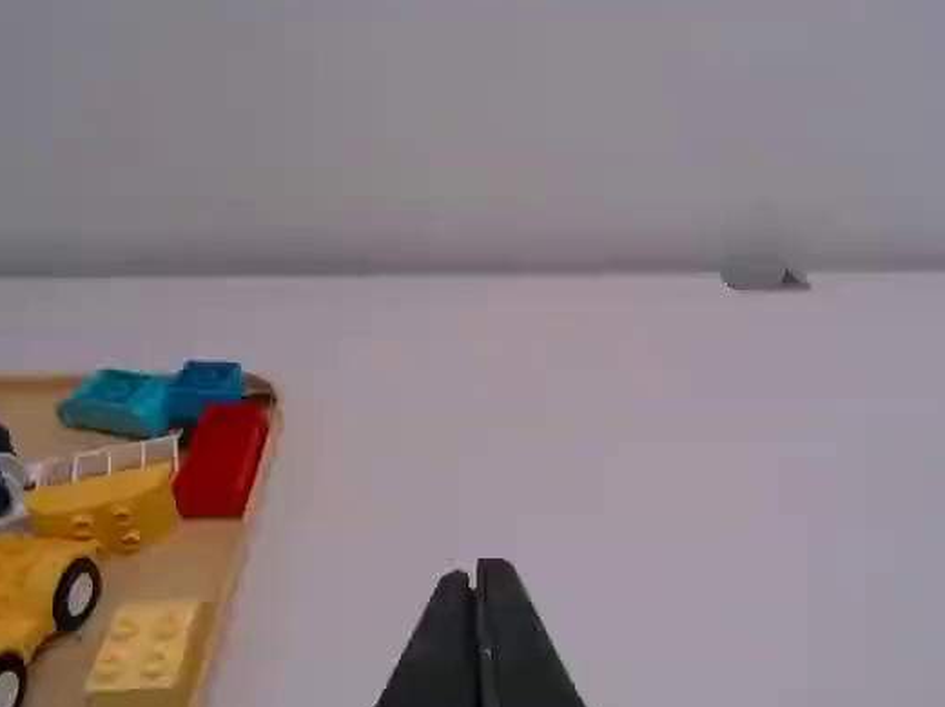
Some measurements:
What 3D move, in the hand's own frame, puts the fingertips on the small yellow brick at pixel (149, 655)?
It needs 4.8in left, 5.8in down and 4.5in forward.
